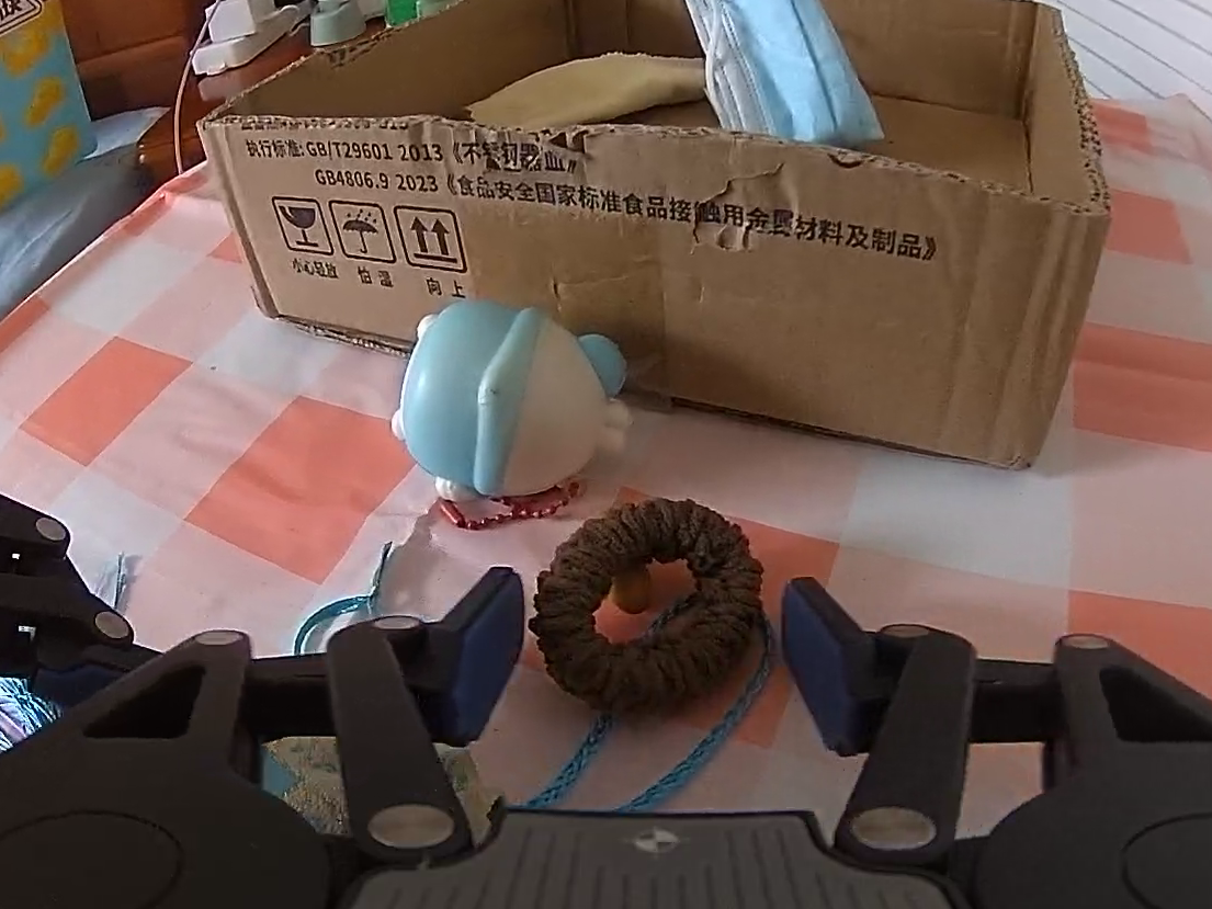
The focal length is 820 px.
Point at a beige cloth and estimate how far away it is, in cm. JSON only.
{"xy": [606, 87], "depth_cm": 33.3}
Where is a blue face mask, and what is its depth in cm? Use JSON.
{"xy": [782, 77], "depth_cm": 29.0}
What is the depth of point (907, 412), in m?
0.191
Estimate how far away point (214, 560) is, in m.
0.189
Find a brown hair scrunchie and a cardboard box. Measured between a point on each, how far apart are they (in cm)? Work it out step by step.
Brown hair scrunchie: at (691, 651), depth ≈ 15.0 cm
Cardboard box: at (904, 295), depth ≈ 17.2 cm
Gap across the image ≈ 8.5 cm
Depth gap = 17.2 − 15.0 = 2.2 cm
Total distance = √(gap across the image² + depth gap²) = √(8.5² + 2.2²) = 8.8 cm
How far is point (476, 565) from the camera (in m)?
0.186
